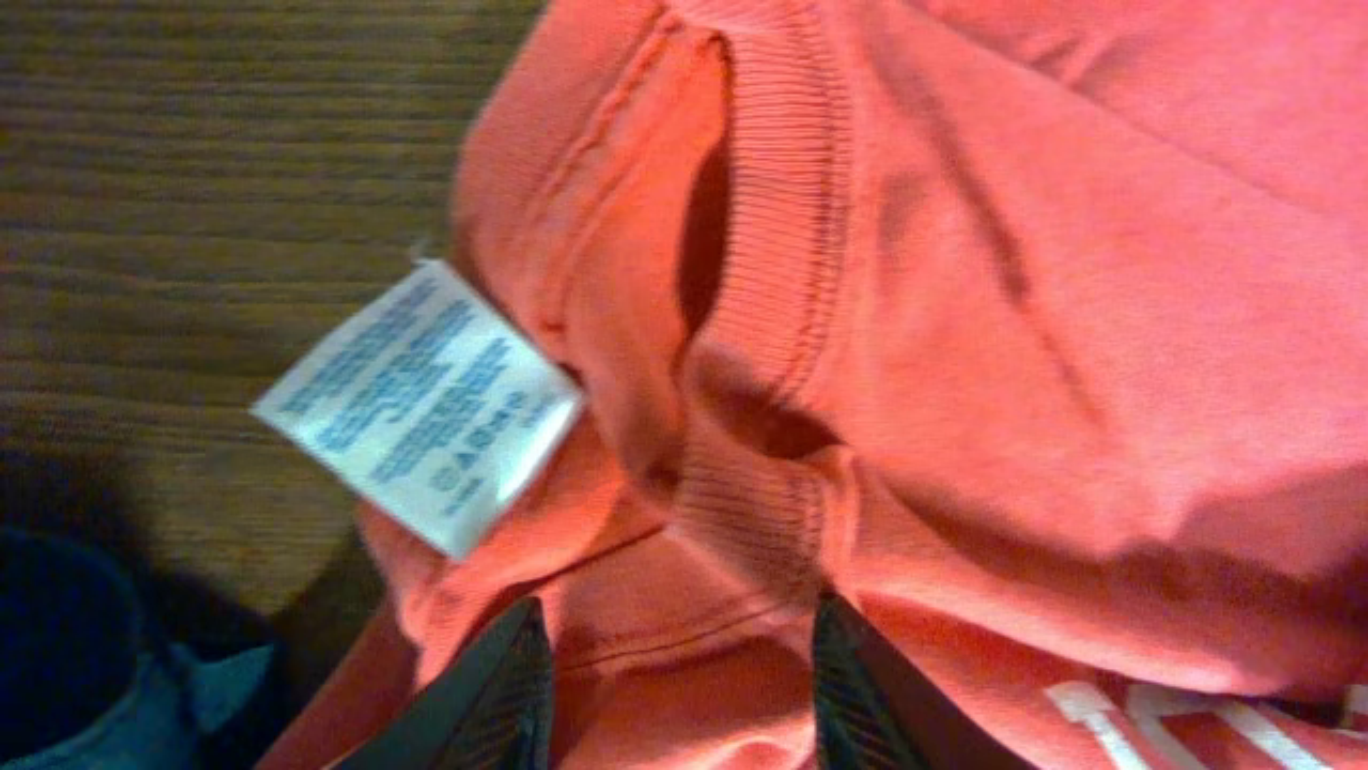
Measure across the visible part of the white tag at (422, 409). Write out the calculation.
True size ≈ 3.2 cm
Edges: (355, 486), (501, 321)
Size in pixels = √((501 - 355)² + (486 - 321)²) = 220 px
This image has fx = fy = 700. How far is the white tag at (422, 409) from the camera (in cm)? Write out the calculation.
Depth = focal length · true size / size in pixels = 700 · 3.2 / 220 = 10.2 cm
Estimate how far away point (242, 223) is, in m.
0.12
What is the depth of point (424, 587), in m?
0.11
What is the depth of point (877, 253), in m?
0.12
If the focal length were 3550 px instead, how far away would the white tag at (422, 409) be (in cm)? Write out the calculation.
Depth = focal length · true size / size in pixels = 3550 · 3.2 / 220 = 51.6 cm
